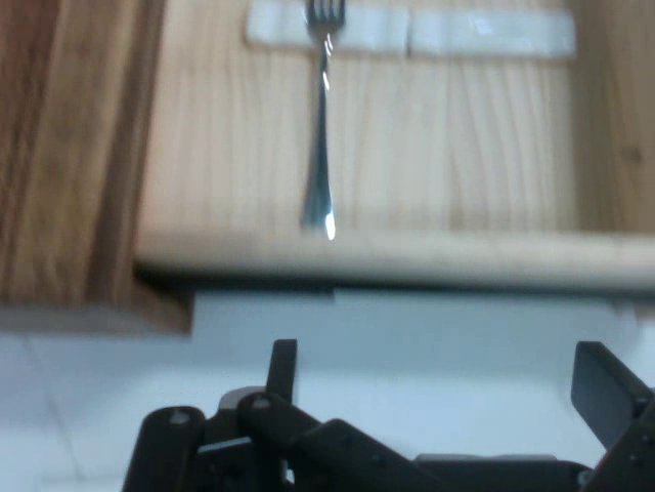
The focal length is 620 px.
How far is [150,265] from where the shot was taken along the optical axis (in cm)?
31.4

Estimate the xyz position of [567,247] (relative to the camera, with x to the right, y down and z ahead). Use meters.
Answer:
(0.116, 0.001, 0.301)

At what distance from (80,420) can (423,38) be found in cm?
33.9

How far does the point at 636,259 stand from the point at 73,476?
0.337 meters

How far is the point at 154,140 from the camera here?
43.4cm

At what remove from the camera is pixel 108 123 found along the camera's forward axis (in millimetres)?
293

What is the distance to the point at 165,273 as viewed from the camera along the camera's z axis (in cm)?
31.8

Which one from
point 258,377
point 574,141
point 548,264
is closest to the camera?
point 548,264

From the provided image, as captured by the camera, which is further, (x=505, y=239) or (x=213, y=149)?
(x=213, y=149)

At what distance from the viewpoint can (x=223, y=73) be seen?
0.447m

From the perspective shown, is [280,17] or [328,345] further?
[280,17]

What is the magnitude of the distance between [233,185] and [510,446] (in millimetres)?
241

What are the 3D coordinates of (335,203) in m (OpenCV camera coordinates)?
(0.005, -0.028, 0.416)

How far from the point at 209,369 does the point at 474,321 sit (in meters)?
0.170

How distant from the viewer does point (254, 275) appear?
0.324 meters

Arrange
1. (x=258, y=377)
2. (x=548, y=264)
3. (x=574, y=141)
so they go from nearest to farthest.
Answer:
(x=548, y=264)
(x=258, y=377)
(x=574, y=141)

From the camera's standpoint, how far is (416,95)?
0.436 meters

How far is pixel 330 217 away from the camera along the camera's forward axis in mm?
412

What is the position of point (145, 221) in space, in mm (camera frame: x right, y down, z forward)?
(-122, -16, 417)

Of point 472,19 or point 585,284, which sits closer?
point 585,284

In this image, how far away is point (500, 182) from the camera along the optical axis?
1.361ft

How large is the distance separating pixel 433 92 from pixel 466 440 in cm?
23.3

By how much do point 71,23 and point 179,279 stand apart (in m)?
0.141
